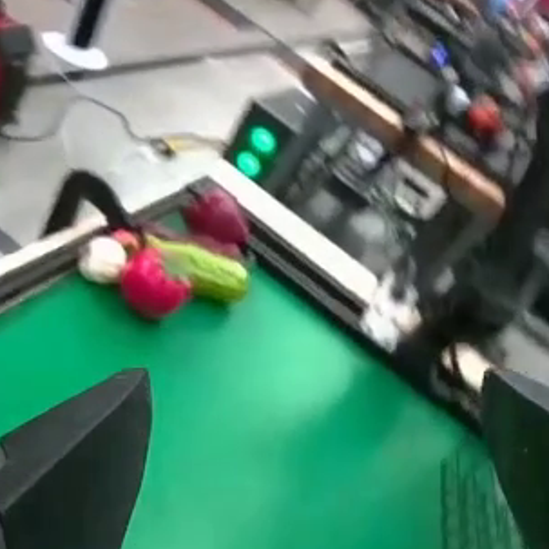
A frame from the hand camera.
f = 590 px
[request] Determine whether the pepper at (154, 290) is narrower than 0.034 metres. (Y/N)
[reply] N
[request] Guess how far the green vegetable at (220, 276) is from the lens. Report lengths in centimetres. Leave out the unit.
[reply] 65.5
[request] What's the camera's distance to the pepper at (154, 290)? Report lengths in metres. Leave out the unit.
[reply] 0.571
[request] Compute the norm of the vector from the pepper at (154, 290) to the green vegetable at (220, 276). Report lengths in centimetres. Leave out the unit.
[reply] 10.2
